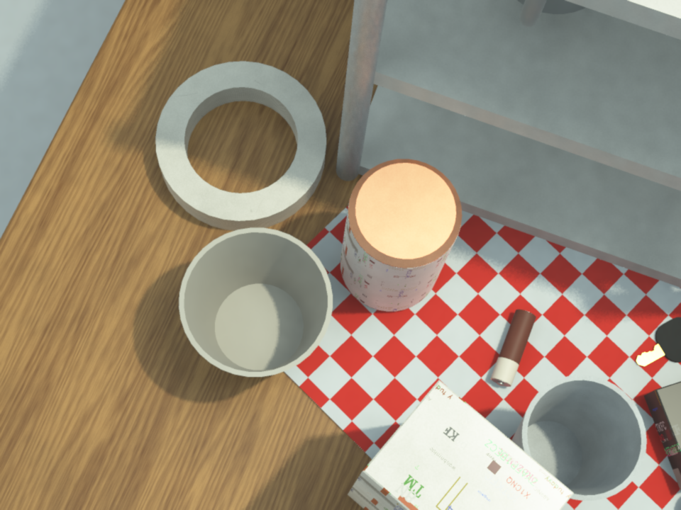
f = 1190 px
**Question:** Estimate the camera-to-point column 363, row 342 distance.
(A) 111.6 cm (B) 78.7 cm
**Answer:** (B) 78.7 cm

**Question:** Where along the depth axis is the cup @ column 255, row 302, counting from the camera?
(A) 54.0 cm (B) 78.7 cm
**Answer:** (B) 78.7 cm

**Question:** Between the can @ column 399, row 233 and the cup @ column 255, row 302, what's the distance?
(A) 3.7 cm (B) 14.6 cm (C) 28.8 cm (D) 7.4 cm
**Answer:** (B) 14.6 cm

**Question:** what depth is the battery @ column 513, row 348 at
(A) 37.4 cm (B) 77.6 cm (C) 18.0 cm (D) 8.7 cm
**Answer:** (B) 77.6 cm

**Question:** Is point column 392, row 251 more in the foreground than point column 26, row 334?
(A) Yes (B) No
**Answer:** (A) Yes

